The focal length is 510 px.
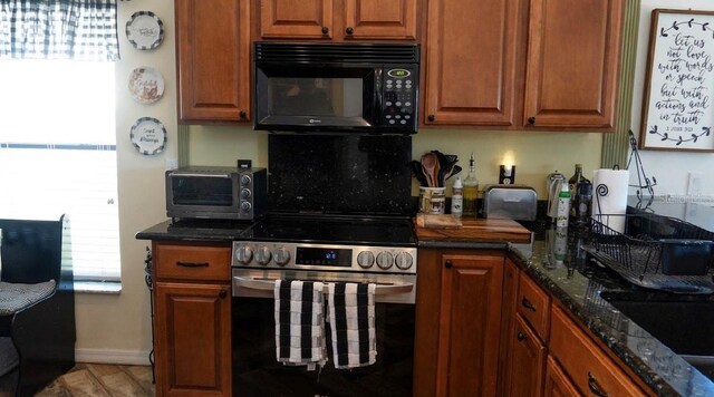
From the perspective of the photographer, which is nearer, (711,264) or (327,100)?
(711,264)

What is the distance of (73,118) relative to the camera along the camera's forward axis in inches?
114

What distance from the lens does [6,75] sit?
2.89 metres

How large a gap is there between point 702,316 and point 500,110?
1230 millimetres

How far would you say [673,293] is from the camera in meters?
1.49

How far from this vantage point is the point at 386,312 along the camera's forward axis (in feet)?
7.18

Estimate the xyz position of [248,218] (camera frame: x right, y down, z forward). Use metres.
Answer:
(-0.52, 0.09, 2.45)

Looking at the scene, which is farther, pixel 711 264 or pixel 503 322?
pixel 503 322

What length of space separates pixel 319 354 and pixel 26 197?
2070mm

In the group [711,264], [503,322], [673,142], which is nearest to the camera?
[711,264]

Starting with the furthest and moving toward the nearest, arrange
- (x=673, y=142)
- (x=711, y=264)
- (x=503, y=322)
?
(x=673, y=142), (x=503, y=322), (x=711, y=264)

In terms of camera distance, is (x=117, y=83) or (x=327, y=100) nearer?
(x=327, y=100)

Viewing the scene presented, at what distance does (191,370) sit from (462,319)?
125cm

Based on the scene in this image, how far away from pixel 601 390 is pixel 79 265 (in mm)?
2840

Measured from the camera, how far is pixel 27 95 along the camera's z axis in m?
2.90

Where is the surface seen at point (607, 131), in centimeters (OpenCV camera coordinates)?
(118, -32, 240)

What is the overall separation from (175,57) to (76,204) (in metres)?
1.11

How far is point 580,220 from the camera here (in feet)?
8.34

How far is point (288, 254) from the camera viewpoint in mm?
2184

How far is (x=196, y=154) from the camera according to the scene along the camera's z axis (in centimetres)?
282

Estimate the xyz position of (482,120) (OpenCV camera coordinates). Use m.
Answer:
(0.60, -0.37, 2.41)

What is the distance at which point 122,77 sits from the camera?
279cm

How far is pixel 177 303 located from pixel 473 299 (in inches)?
51.7
